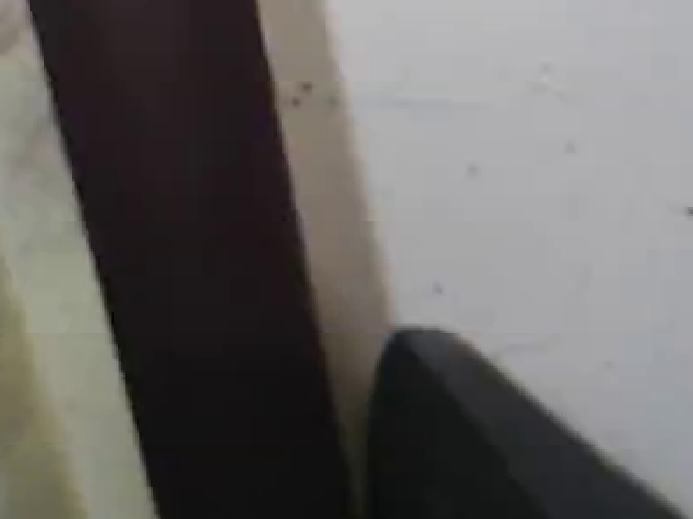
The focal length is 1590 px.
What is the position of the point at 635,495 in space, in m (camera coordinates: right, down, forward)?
(0.016, 0.013, 0.096)

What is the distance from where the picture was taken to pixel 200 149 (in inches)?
4.37

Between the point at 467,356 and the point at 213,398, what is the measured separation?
0.059 feet

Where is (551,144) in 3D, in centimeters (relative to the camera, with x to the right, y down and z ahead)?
(1.5, -0.9, 12.5)

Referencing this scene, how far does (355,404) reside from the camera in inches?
5.22

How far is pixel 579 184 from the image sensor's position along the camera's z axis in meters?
0.125

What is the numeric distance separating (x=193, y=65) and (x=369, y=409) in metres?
0.036

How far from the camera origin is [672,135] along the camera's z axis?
12.3 centimetres

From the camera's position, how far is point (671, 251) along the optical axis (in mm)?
124

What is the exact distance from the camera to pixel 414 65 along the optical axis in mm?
127

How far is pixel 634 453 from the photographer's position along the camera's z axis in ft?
0.418

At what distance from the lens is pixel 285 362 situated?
0.116 m

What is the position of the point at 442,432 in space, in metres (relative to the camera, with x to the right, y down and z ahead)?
(0.006, 0.011, 0.104)

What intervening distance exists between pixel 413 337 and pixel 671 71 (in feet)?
0.091

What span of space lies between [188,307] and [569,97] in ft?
0.112

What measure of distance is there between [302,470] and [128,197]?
23mm

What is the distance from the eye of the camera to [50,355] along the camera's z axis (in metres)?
0.113

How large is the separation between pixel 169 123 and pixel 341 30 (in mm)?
24
